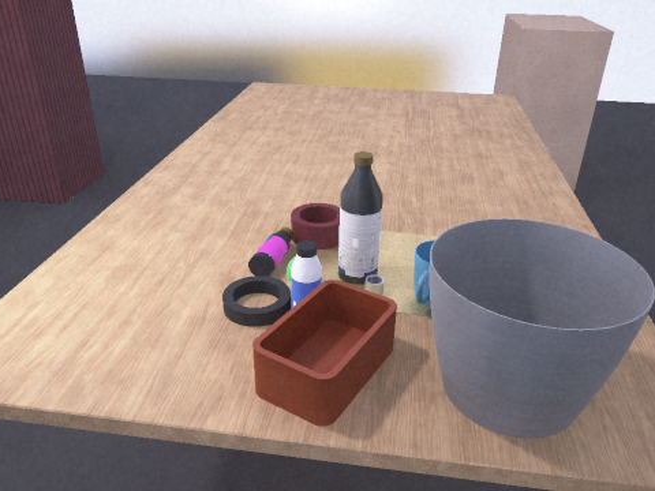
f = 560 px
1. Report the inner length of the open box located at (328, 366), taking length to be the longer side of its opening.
6.9 in
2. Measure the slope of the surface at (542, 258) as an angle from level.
81 degrees
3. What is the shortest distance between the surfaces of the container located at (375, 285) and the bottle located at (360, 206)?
0.4 in
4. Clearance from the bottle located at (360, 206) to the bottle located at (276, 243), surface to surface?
4.0 in
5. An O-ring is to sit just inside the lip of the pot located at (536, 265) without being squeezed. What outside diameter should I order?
9.6 in
